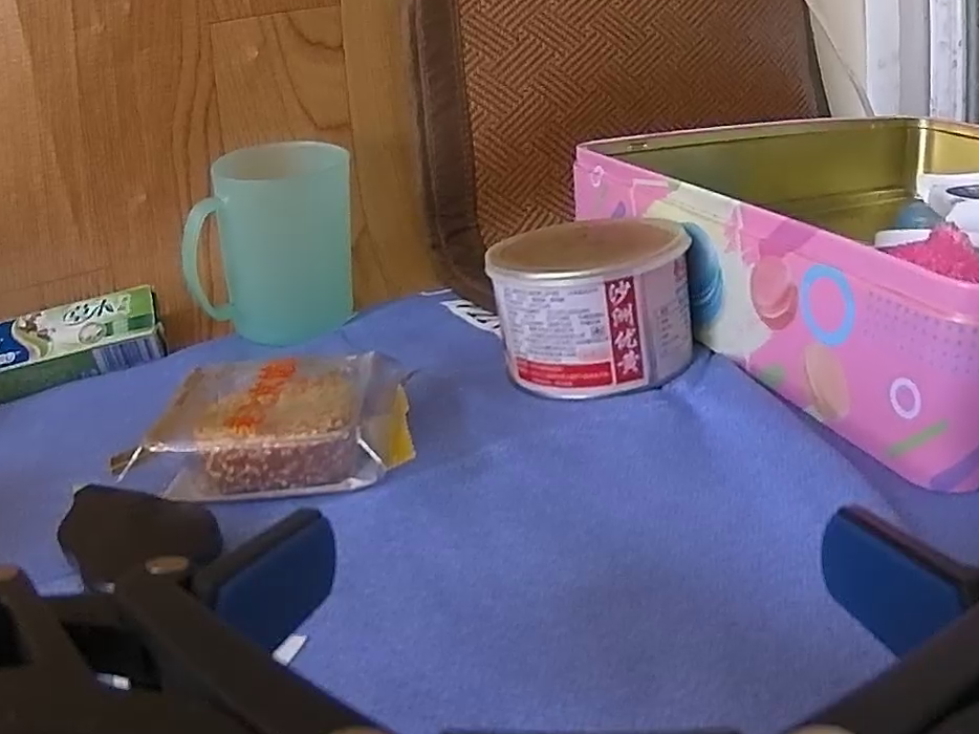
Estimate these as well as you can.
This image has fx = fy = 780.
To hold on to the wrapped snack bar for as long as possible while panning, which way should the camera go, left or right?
left
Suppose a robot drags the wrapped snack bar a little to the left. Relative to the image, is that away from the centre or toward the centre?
away from the centre
